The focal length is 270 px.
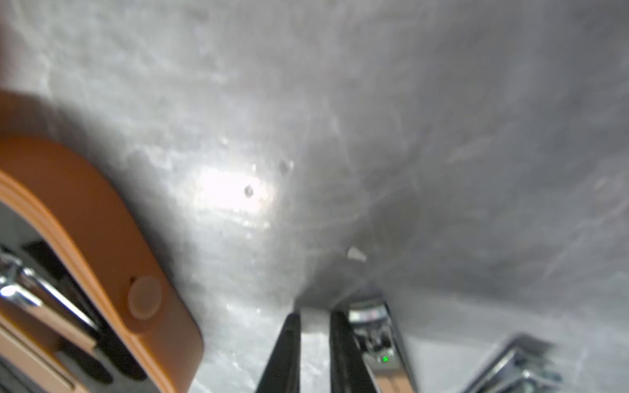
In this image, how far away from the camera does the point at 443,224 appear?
0.080 meters

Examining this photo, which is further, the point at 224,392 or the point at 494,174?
the point at 224,392

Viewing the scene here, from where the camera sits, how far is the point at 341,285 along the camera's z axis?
9.2cm

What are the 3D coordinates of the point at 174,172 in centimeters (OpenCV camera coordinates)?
(-4.1, -0.7, 7.8)

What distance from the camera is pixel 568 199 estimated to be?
0.246 feet

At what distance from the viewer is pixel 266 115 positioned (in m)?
0.069

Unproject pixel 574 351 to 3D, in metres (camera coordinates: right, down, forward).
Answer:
(0.084, 0.047, 0.098)

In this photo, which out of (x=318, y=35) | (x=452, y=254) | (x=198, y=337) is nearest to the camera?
(x=318, y=35)

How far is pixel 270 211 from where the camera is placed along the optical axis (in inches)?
3.21

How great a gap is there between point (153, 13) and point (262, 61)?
2.8 centimetres

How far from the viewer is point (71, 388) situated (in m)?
0.105

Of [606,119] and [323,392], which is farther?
[323,392]

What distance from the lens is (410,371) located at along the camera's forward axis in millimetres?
107

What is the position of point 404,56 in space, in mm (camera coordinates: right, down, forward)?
(21, -30, 62)

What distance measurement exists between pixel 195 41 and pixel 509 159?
3.24 inches

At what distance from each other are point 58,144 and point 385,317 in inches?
4.37

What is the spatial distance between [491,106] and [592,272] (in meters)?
0.058

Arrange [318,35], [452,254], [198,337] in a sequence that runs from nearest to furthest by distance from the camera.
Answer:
1. [318,35]
2. [452,254]
3. [198,337]

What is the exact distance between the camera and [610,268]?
0.273 ft

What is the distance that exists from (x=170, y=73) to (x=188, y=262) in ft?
0.186

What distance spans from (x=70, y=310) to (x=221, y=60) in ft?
0.294

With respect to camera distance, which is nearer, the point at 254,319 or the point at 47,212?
the point at 47,212

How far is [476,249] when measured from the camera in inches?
3.27
